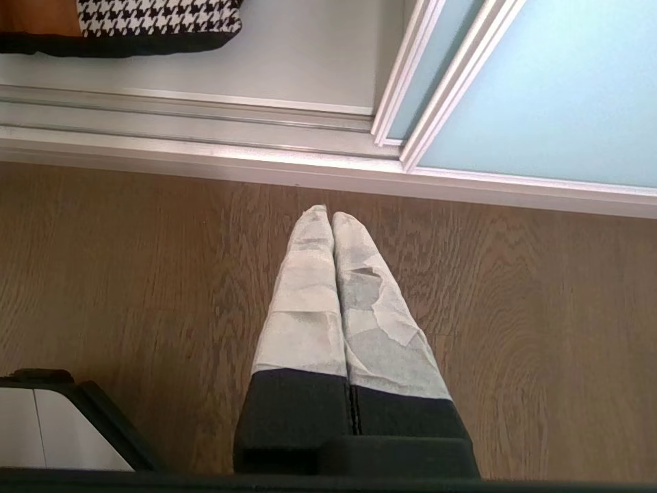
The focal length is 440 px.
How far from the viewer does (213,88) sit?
664mm

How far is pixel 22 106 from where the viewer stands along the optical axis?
0.631 metres

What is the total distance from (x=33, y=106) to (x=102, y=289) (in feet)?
0.990

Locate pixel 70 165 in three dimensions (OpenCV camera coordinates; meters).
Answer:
(-0.421, -0.133, 0.682)

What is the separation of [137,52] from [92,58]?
0.265ft

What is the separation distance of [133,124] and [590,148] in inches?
24.75

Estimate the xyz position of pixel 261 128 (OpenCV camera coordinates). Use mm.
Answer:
(-104, -179, 664)

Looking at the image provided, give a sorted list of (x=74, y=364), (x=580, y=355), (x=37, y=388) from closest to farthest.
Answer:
1. (x=37, y=388)
2. (x=74, y=364)
3. (x=580, y=355)

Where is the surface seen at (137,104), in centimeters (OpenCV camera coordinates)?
(-29.3, -21.8, 65.1)

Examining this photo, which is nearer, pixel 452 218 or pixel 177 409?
pixel 177 409

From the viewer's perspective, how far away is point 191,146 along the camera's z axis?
0.646m

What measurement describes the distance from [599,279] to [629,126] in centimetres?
29.7

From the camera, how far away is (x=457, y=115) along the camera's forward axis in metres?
0.520

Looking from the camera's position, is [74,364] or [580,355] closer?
[74,364]

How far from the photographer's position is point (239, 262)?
67.9 cm

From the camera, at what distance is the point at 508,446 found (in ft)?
2.165

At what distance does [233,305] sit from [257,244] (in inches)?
3.98

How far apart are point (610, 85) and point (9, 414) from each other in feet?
2.305

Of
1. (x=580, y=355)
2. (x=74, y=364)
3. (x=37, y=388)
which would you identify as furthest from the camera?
(x=580, y=355)

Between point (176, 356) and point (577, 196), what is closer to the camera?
point (176, 356)

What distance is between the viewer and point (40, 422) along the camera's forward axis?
1.451ft

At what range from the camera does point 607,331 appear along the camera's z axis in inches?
28.38

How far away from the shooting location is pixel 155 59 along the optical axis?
2.167 feet
